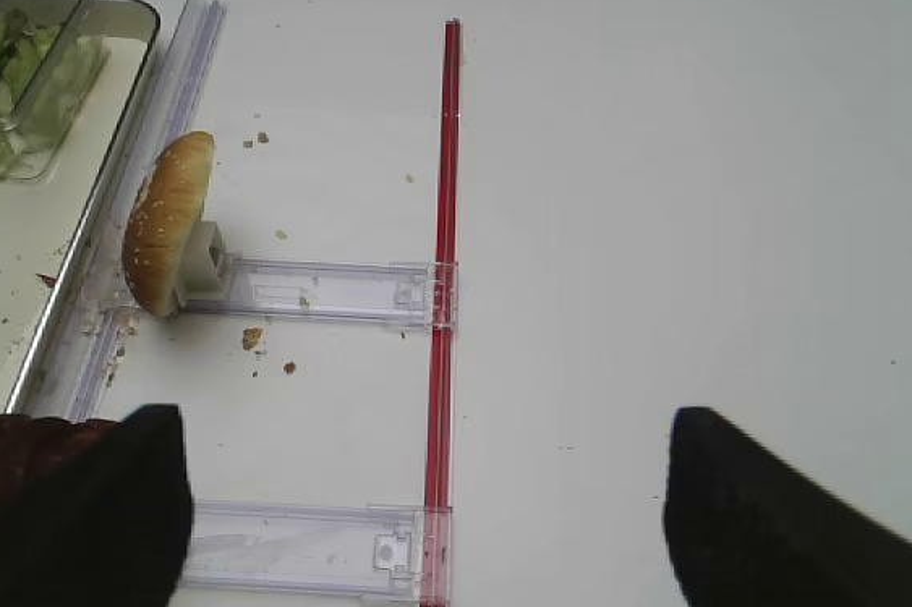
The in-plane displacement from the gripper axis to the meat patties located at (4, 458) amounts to 15.0 centimetres left and 9.9 centimetres down.
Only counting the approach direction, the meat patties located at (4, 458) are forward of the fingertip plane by 13.8 centimetres.
